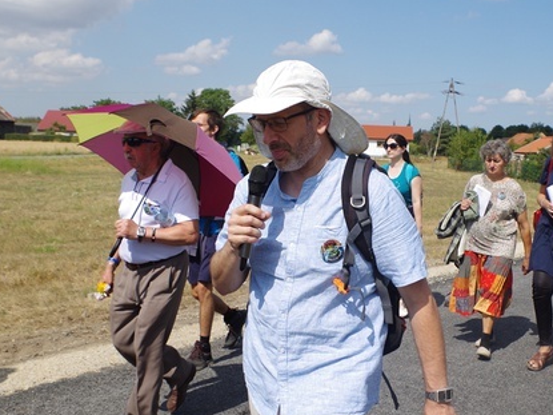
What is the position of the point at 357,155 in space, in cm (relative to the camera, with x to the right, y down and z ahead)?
(29, -19, 254)

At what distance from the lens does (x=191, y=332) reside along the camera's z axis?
7.01 m

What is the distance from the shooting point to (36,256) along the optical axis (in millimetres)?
12456

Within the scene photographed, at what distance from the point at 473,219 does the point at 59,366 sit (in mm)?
3741

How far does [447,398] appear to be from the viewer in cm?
240

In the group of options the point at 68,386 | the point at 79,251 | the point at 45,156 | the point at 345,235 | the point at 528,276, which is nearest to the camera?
the point at 345,235

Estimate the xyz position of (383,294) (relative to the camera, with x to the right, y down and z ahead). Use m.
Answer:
(0.37, 0.30, 2.44)

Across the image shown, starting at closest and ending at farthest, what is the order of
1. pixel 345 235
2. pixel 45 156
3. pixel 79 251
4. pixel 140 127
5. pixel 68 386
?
pixel 345 235 → pixel 140 127 → pixel 68 386 → pixel 79 251 → pixel 45 156

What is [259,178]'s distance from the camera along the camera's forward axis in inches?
95.6

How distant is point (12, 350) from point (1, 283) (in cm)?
380

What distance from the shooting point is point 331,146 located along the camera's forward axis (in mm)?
2538

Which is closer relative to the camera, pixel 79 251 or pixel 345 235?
pixel 345 235

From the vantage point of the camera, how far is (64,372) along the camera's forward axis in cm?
559

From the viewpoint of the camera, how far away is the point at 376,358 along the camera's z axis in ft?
7.89

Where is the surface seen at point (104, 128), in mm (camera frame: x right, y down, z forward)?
(-1156, -535, 4938)

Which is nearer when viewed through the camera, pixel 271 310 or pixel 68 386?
pixel 271 310

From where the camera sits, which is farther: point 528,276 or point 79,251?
point 79,251

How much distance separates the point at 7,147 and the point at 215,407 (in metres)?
66.7

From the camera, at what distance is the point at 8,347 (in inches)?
256

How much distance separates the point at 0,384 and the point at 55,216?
45.7 feet

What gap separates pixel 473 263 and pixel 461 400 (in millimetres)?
1657

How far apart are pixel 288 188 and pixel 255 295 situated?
1.32 feet

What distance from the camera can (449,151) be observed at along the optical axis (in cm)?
7014
